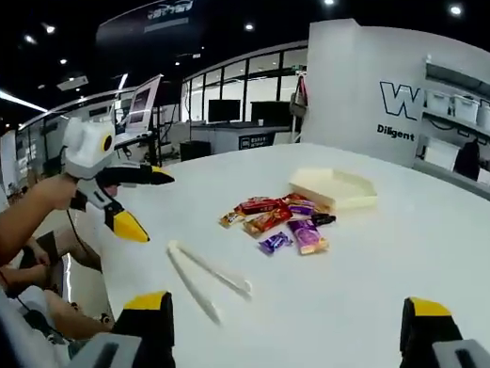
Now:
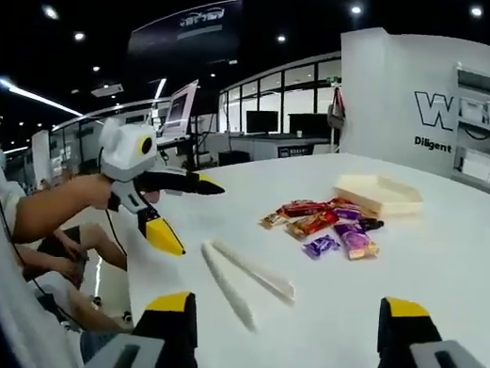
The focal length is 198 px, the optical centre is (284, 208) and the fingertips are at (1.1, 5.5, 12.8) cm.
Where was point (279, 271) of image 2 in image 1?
[237, 269]
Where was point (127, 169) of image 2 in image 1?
[91, 167]
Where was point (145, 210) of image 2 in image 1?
[110, 205]
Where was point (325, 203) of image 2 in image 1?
[281, 199]
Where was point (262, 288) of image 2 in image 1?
[223, 285]
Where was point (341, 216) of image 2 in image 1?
[295, 212]
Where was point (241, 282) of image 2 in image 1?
[203, 281]
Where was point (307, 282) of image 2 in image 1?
[262, 279]
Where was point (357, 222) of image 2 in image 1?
[310, 218]
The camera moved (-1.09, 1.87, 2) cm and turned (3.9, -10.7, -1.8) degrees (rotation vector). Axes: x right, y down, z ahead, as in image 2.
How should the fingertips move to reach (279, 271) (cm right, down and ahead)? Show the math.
Match in image 1: (237, 269)
Lens distortion: too large to triangulate
Estimated depth ≈ 20.4 cm
Right of the camera ≈ -0.5 cm
Down from the camera ≈ 6.7 cm
Offset = (right, down, depth) - fingertips = (-0.5, 6.7, 20.4) - (1.1, 5.5, 12.8) = (-1.6, 1.2, 7.6) cm
Between the fingers? no
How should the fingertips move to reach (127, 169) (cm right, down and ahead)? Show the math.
Match in image 1: (91, 167)
Lens distortion: too large to triangulate
Estimated depth ≈ 17.8 cm
Right of the camera ≈ -18.7 cm
Down from the camera ≈ -4.6 cm
Offset = (right, down, depth) - fingertips = (-18.7, -4.6, 17.8) - (1.1, 5.5, 12.8) = (-19.8, -10.1, 5.0) cm
Between the fingers? no
